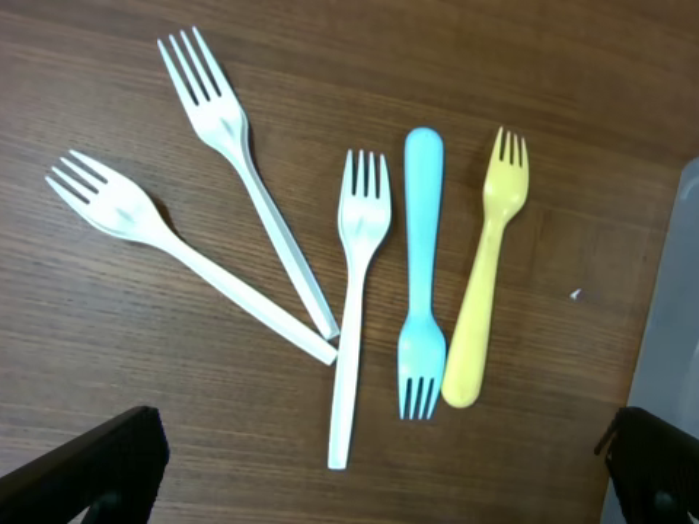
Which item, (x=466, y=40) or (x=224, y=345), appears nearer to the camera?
(x=224, y=345)

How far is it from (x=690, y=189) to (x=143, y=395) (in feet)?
1.10

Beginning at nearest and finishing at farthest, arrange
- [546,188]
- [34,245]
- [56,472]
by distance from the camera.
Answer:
[56,472]
[34,245]
[546,188]

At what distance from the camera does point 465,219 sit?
0.867 ft

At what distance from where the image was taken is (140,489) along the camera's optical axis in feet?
0.30

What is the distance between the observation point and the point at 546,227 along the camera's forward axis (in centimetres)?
26.8

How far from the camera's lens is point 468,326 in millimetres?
250

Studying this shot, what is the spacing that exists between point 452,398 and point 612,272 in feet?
0.41

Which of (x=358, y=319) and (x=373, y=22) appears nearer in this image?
(x=358, y=319)

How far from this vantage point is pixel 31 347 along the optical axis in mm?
237

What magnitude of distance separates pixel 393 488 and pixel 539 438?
3.33 inches

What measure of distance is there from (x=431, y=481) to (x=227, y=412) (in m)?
0.11

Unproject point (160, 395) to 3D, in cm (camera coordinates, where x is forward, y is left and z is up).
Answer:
(23.9, 9.2, -6.5)

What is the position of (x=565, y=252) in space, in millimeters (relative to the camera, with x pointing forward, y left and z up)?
(267, -127, 6)

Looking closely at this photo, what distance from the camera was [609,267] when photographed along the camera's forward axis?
26.8 cm

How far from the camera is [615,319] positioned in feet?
0.87

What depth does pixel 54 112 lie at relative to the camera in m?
0.25

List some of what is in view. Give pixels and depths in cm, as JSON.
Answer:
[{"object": "blue fork", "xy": [421, 277], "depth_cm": 25.3}, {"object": "yellow fork", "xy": [490, 277], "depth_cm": 25.4}]
